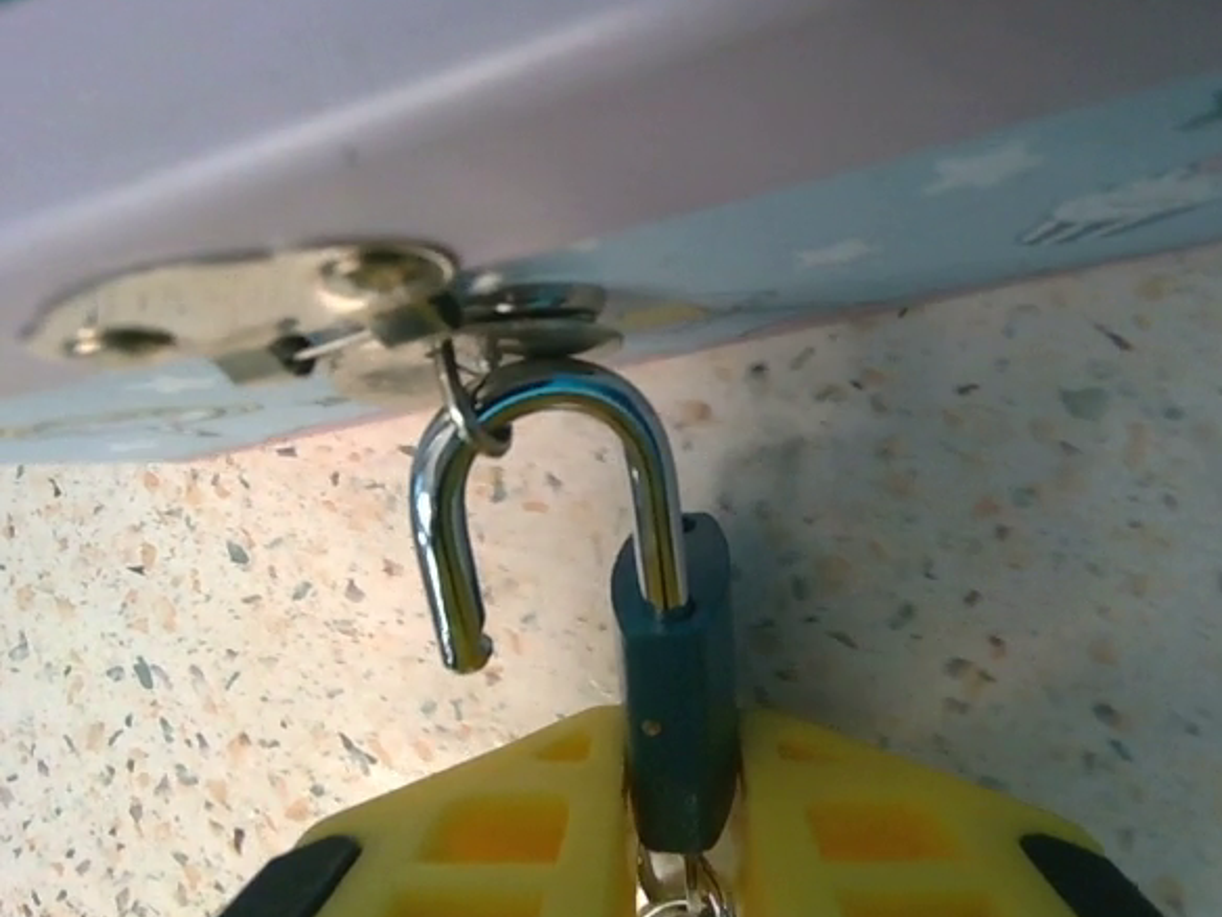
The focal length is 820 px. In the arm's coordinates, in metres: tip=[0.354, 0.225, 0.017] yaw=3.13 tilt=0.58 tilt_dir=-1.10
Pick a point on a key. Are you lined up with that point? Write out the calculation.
Key: at (674, 909)
Where the gripper would land: (684, 750)
Gap right in the picture ≈ -0.002 m
Gap up in the picture ≈ -0.019 m
Picture right, in the arm's axes = (cos(yaw), sin(yaw)) = (cos(3.13), sin(3.13)) = (-1.000, 0.012)
Picture up, in the arm's axes = (-sin(yaw), cos(yaw)) = (-0.012, -1.000)
Move = gap right × picture right + gap up × picture up = -0.002 × (-1.000, 0.012) + (-0.019) × (-0.012, -1.000) = (0.002, 0.019) m
Goal = tip + move = (0.354, 0.225) + (0.002, 0.019) = (0.356, 0.244) m
Length of the move = √(0.002² + 0.019²) = 0.019 m
Lined up (within 0.02 m)? 0.019 < 0.02, so yes
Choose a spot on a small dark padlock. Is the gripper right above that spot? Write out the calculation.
Small dark padlock: at (674, 658)
Where the gripper would land: (684, 750)
Gap right in the picture ≈ 0.004 m
Gap up in the picture ≈ 0.014 m
Picture right, in the arm's axes = (cos(yaw), sin(yaw)) = (cos(3.13), sin(3.13)) = (-1.000, 0.012)
Picture up, in the arm's axes = (-sin(yaw), cos(yaw)) = (-0.012, -1.000)
Move = gap right × picture right + gap up × picture up = 0.004 × (-1.000, 0.012) + 0.014 × (-0.012, -1.000) = (-0.004, -0.014) m
Goal = tip + move = (0.354, 0.225) + (-0.004, -0.014) = (0.350, 0.211) m
Length of the move = √((-0.004)² + (-0.014)²) = 0.015 m
Lined up (within 0.02 m)? 0.015 < 0.02, so yes
